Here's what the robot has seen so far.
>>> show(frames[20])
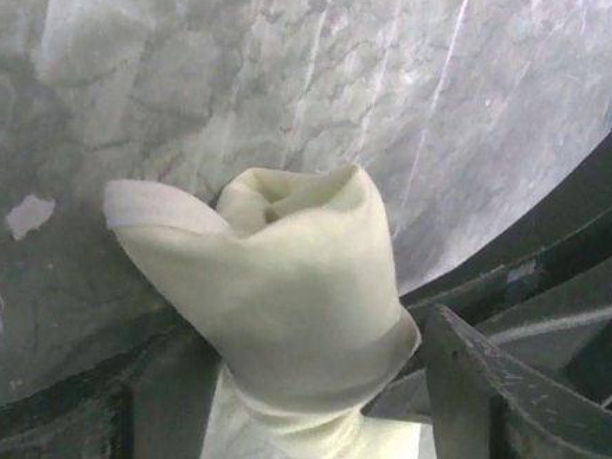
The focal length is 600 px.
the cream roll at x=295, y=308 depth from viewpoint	12.7 cm
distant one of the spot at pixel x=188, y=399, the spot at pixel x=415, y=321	The spot at pixel x=415, y=321
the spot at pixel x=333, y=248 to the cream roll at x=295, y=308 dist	1.5 cm
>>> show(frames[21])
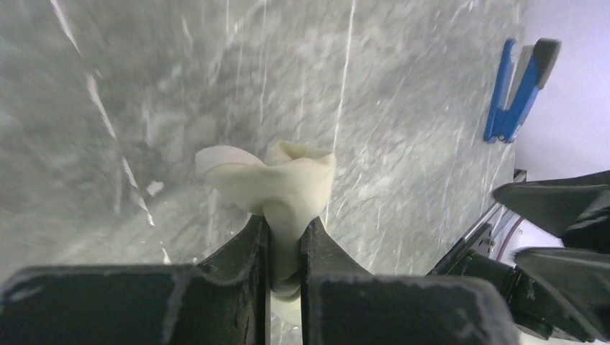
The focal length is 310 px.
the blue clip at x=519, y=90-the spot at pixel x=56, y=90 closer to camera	The spot at pixel x=56, y=90
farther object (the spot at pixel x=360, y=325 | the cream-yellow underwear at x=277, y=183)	The cream-yellow underwear at x=277, y=183
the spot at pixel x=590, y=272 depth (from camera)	14.9 cm
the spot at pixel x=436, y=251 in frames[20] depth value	25.6 cm
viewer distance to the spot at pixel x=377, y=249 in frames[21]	32.9 cm
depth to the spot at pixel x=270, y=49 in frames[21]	20.4 cm
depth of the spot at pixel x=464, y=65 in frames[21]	38.0 cm
